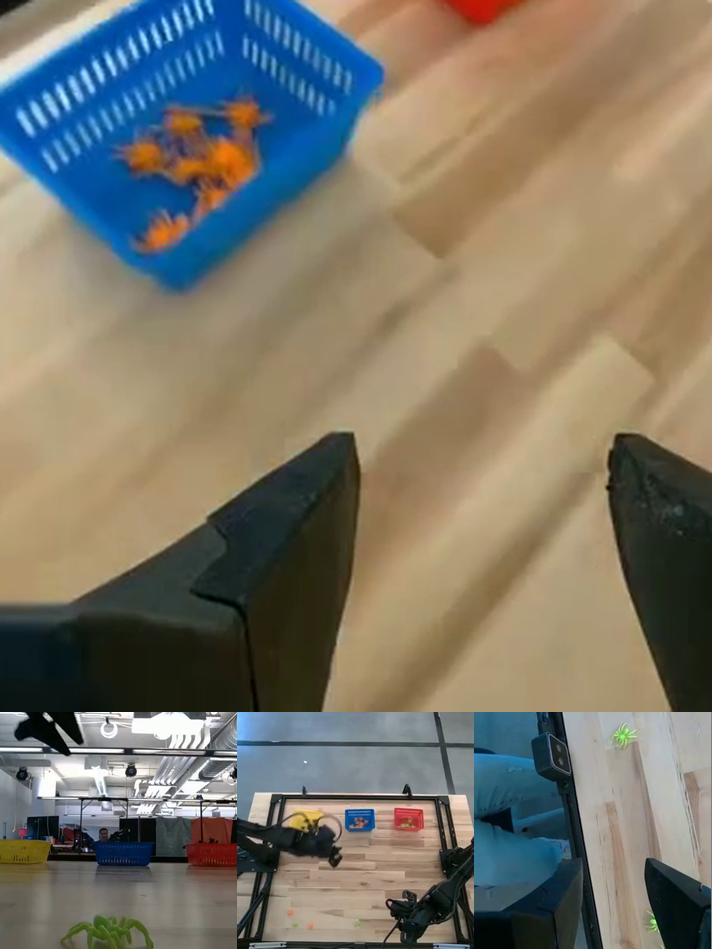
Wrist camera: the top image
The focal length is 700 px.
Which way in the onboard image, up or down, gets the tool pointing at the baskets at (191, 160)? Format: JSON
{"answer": "up"}
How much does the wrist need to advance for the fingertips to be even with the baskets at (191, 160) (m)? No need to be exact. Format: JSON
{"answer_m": 0.28}
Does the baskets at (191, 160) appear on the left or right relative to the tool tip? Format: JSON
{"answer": "left"}
